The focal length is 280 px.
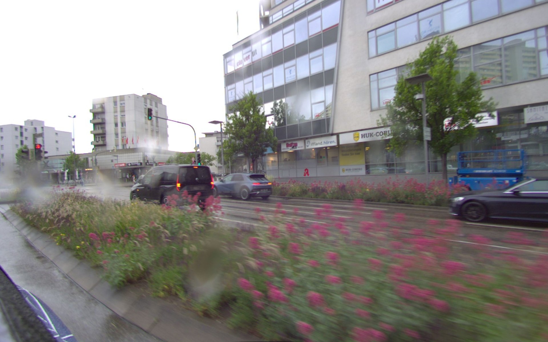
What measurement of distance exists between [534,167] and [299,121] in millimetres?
18032

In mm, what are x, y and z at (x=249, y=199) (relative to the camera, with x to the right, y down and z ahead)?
(-1176, 1633, 16407)

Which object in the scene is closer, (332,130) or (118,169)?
(332,130)

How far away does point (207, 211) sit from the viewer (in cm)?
1096

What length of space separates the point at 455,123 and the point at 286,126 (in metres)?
15.9

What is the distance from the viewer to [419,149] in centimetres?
2275

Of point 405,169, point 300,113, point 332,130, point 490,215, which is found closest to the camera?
point 490,215

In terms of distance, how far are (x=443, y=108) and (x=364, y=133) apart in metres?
8.02

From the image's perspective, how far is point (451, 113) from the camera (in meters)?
16.3

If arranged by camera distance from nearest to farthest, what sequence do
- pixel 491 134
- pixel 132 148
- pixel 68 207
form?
pixel 68 207
pixel 491 134
pixel 132 148

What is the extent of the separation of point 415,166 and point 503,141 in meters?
5.73

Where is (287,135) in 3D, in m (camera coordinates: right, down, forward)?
(1.84, -3.47, 29.46)

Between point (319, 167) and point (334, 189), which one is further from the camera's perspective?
point (319, 167)

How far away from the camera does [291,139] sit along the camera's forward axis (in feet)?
99.1

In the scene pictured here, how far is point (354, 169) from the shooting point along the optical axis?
26548 mm

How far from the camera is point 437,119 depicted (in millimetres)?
16654

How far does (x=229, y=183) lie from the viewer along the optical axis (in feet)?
57.7

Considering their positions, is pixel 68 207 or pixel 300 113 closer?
pixel 68 207

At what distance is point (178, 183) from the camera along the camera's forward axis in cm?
1006

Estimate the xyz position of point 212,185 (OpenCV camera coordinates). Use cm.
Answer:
(-221, 61, 1106)

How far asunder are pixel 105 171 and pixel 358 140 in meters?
68.6

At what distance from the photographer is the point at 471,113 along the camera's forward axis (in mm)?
16603

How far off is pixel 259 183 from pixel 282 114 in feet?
62.6
